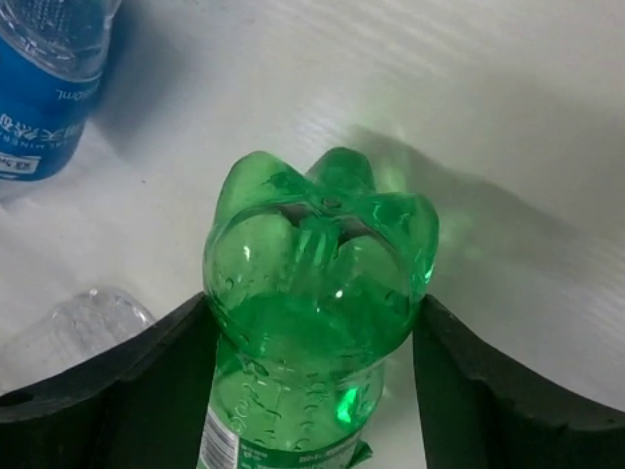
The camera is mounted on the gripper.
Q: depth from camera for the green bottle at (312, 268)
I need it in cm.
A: 12.1cm
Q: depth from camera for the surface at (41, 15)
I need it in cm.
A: 14.7cm
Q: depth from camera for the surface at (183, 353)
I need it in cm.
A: 11.2cm
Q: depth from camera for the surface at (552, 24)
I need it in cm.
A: 12.4cm
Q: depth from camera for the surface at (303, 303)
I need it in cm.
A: 12.2cm
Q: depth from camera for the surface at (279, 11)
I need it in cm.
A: 15.9cm
